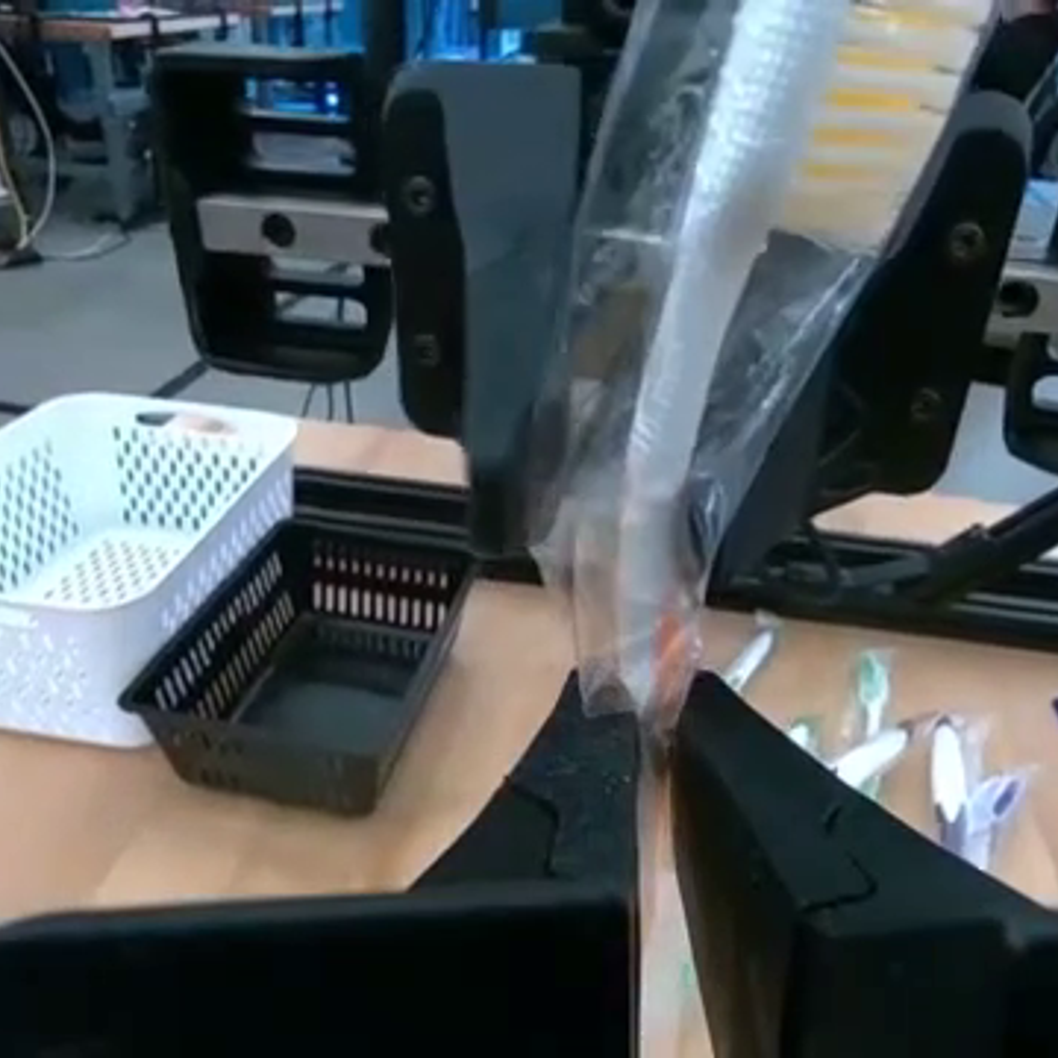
(1) For a grab at the centre of this view, which way should the robot correct to get the white basket located at <30, 568>, left or right?
Solution: left
(2) Sorting detections by x ascending, would the white basket located at <30, 568> come before or after an object sitting exactly at the image centre?
Solution: before
